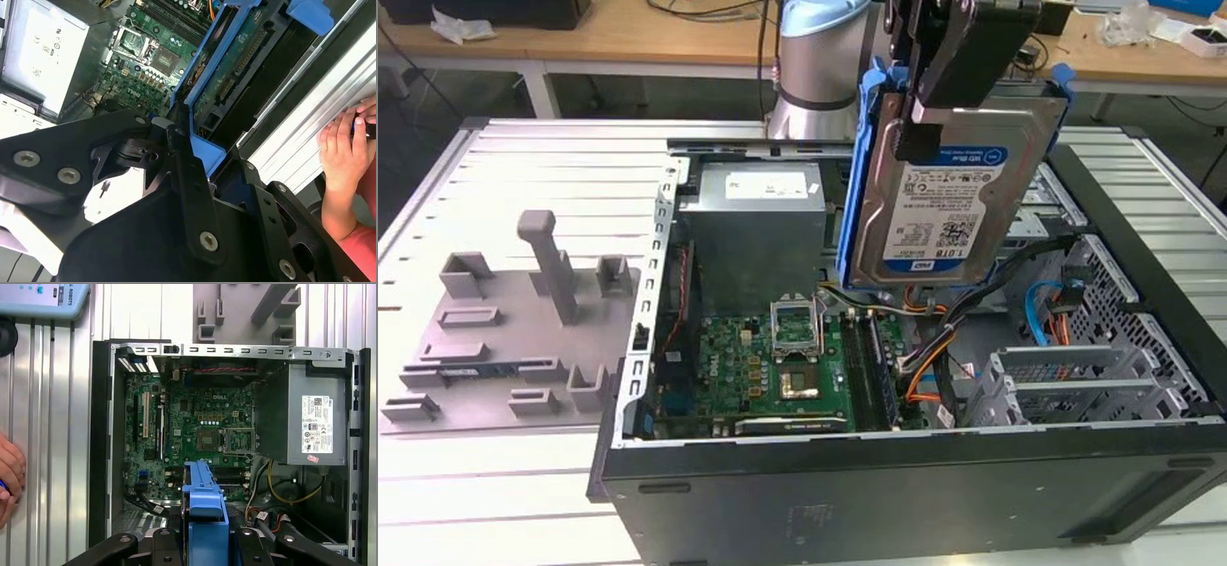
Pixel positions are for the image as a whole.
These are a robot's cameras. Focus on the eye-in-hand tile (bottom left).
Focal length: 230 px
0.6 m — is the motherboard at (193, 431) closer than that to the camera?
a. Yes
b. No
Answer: a
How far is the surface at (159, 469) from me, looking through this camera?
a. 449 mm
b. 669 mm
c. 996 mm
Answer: a
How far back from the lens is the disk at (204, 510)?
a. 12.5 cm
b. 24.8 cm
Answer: a
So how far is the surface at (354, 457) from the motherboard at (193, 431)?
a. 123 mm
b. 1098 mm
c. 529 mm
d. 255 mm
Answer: d
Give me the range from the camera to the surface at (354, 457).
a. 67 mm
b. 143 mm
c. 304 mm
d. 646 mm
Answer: c
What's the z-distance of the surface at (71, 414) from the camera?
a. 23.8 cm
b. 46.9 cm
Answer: b
